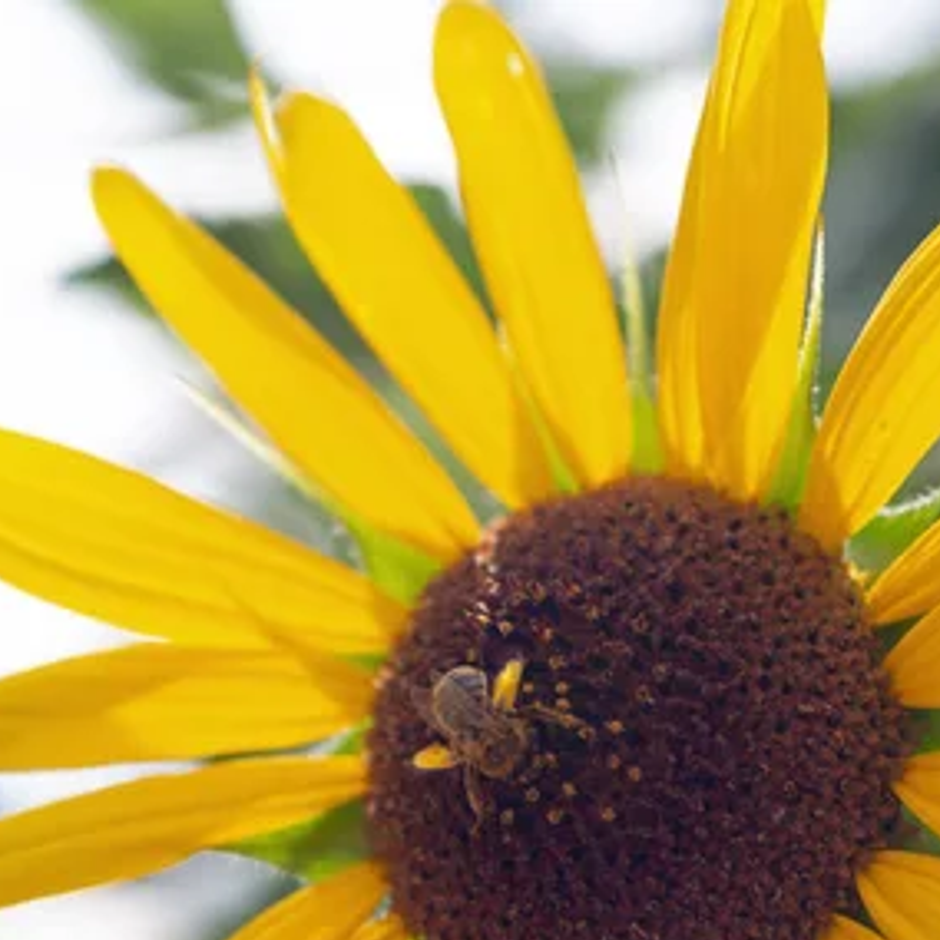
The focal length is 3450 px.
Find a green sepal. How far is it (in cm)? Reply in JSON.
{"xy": [802, 398], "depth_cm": 29.3}
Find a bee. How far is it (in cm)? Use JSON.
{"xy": [481, 726], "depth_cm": 28.7}
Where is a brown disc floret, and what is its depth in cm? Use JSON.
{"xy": [640, 762], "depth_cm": 29.3}
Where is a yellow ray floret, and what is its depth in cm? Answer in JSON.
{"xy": [94, 839], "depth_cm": 29.2}
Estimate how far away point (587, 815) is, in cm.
29.4
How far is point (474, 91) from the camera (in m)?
0.289
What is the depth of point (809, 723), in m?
0.290
